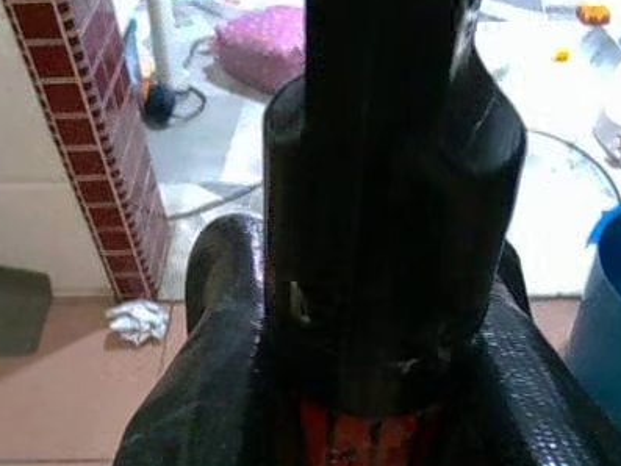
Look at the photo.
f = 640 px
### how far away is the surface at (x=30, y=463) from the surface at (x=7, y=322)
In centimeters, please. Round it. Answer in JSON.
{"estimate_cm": 24}

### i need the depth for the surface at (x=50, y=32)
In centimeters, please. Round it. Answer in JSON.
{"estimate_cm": 71}

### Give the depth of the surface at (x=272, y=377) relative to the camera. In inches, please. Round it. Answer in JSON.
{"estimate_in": 3}

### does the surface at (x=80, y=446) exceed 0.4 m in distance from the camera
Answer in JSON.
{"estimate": true}

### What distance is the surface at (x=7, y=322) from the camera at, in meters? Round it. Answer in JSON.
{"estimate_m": 0.99}

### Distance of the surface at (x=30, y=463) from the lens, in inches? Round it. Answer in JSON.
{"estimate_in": 34}

